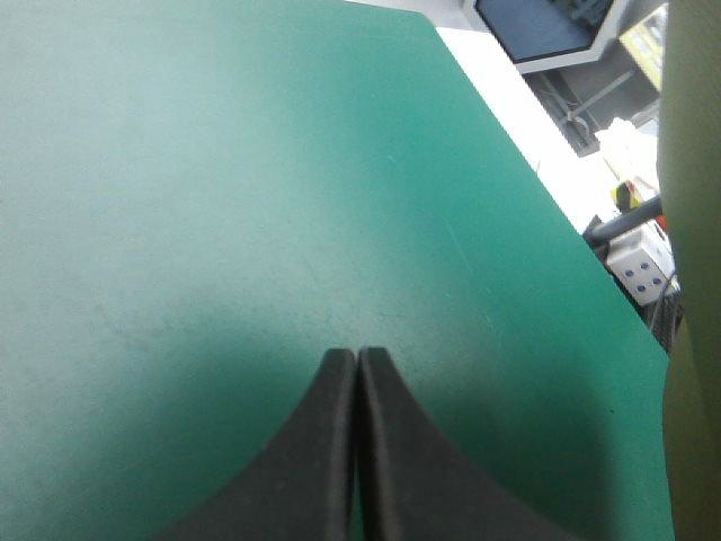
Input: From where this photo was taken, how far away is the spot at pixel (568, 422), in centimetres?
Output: 50.6 cm.
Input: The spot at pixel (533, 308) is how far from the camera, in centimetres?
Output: 57.9 cm.
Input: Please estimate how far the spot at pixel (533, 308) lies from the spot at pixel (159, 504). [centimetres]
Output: 42.7 cm.
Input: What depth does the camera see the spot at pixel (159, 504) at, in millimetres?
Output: 254 mm.
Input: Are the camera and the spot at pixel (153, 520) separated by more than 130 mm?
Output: Yes.
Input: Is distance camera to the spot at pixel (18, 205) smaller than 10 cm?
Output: No.
